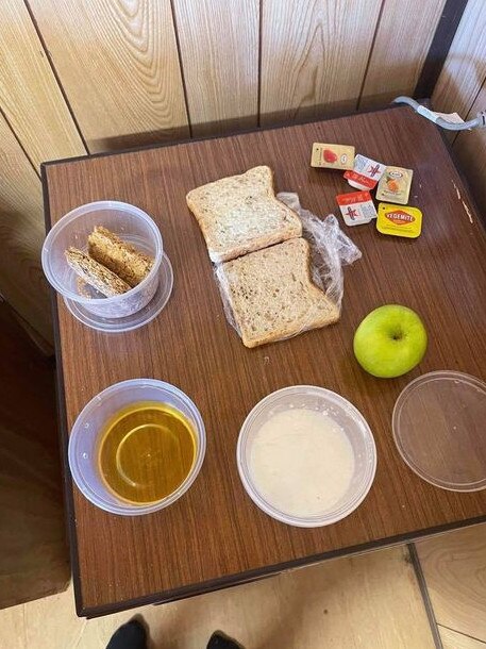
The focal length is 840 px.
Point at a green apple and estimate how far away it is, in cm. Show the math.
Location: (390, 342)
Edge pixels: (365, 368), (415, 313)
Apparent size = √((415 - 365)² + (368 - 313)²) = 74 px
Actual size ≈ 6.4 cm
Distance = focal length × actual size / apparent size = 840 × 6.4 / 74 = 72.6 cm
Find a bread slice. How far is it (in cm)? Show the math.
Location: (275, 294)
Edge pixels: (217, 271), (338, 317)
Apparent size = √((338 - 217)² + (317 - 271)²) = 129 px
Actual size ≈ 12.2 cm
Distance = focal length × actual size / apparent size = 840 × 12.2 / 129 = 79.4 cm
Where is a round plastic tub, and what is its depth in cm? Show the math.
Location: (348, 429)
Edge pixels: (257, 403), (365, 496)
Apparent size = √((365 - 257)² + (496 - 403)²) = 143 px
Actual size ≈ 12.4 cm
Distance = focal length × actual size / apparent size = 840 × 12.4 / 143 = 72.8 cm
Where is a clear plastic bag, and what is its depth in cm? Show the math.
Location: (320, 267)
Edge pixels: (234, 328), (342, 232)
Apparent size = √((342 - 234)² + (328 - 232)²) = 144 px
Actual size ≈ 14.0 cm
Distance = focal length × actual size / apparent size = 840 × 14.0 / 144 = 81.7 cm
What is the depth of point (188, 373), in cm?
76.3
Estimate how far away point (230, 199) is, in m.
0.836
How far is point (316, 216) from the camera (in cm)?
83.4
